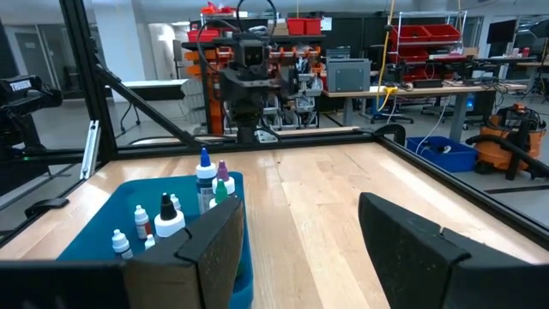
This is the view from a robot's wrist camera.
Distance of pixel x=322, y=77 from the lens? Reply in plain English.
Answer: The z-distance from the camera to pixel x=322, y=77 is 2236 millimeters.
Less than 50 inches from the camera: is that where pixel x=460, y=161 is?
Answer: No.
